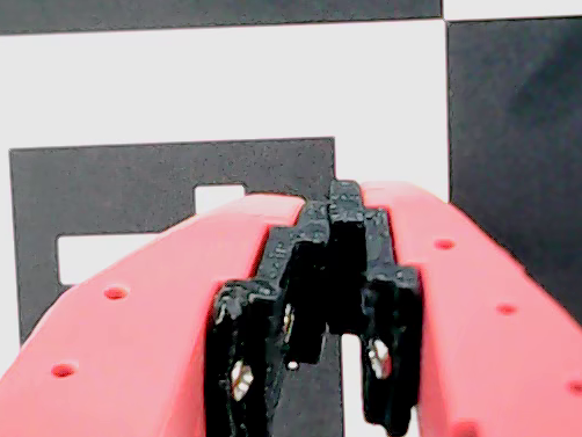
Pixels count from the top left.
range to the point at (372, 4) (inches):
3
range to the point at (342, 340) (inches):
3
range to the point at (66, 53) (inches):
3
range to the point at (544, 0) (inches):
3
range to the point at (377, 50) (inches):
3
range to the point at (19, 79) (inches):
3
